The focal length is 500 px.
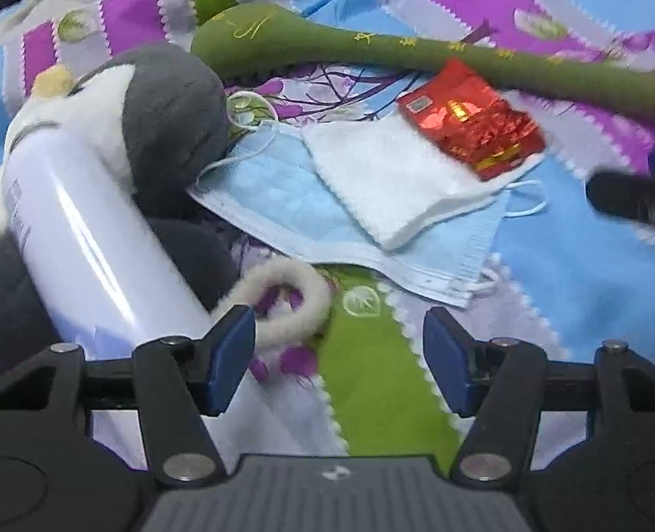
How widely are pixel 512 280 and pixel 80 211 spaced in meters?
0.206

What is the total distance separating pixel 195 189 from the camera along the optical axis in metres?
0.294

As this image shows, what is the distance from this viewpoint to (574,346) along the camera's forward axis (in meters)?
0.210

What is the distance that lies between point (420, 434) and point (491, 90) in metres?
0.230

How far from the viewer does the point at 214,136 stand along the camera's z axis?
0.970 feet

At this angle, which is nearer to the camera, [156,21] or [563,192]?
[563,192]

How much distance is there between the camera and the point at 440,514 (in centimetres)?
5.3

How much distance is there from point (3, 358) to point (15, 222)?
6.6 cm

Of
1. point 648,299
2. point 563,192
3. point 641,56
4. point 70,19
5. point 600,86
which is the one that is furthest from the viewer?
point 70,19

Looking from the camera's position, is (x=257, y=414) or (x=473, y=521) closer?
(x=473, y=521)

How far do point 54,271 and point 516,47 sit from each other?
0.363 metres

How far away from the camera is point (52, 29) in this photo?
0.454 m

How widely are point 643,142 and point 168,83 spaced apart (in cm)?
30.4

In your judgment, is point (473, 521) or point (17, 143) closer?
point (473, 521)

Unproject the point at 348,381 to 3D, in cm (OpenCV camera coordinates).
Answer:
(1.0, 5.6, 23.7)

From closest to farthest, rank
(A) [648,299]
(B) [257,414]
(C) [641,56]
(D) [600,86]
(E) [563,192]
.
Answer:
(B) [257,414] → (A) [648,299] → (E) [563,192] → (D) [600,86] → (C) [641,56]

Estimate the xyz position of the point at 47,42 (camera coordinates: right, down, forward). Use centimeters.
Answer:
(-31.5, -23.7, 45.5)

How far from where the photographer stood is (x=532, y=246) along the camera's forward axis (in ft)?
0.822

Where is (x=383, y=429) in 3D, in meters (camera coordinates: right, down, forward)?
(0.025, 0.074, 0.216)

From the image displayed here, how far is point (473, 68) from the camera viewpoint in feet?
1.102

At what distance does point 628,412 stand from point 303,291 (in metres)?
0.204

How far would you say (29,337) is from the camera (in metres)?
0.215

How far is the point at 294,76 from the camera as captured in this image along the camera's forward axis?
1.345 ft
